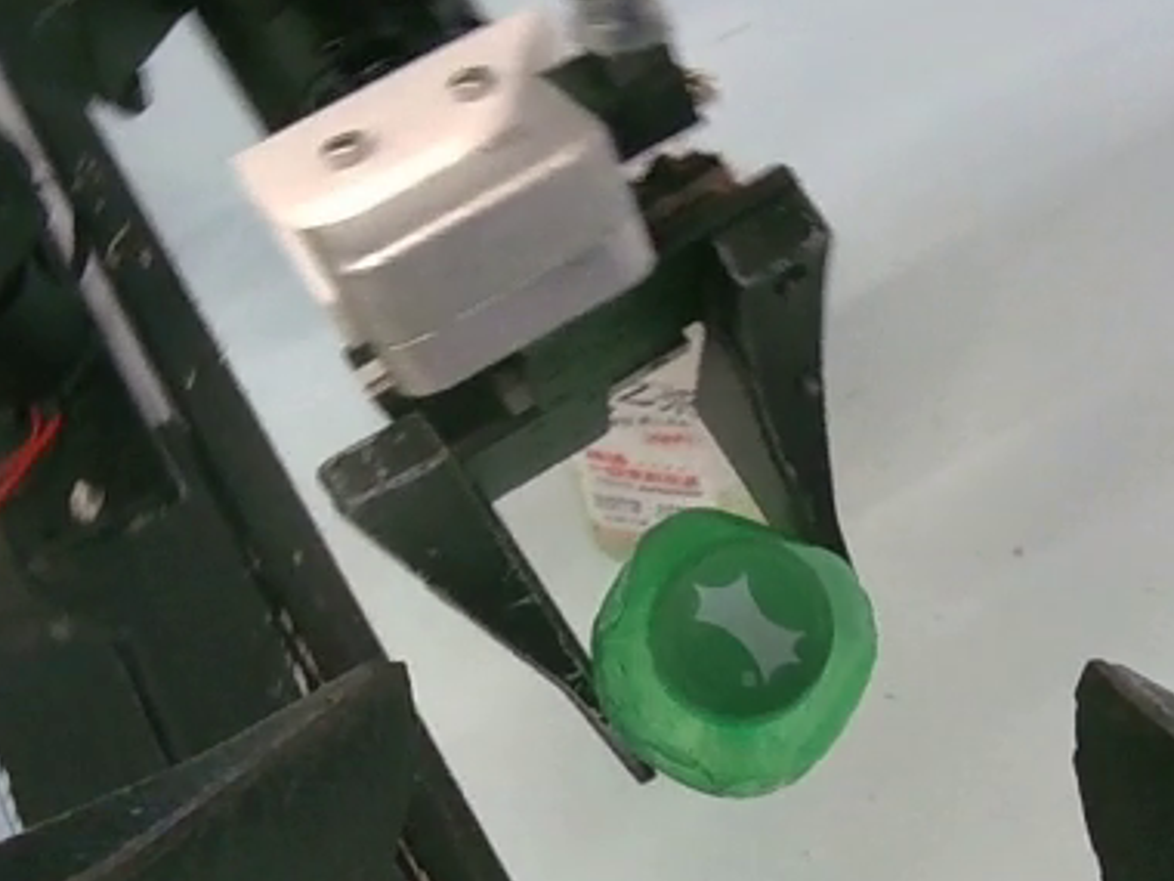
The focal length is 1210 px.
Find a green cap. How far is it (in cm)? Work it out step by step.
Location: (730, 638)
Edges: (671, 773), (787, 541)
Size in pixels = sqrt((787 - 671)**2 + (773 - 541)**2) = 259 px
Actual size ~ 5.0 cm
Distance from the camera = focal length * actual size / size in pixels = 1210 * 5.0 / 259 = 23.4 cm
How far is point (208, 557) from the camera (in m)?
0.518
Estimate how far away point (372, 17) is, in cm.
23.8
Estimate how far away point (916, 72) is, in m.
0.639
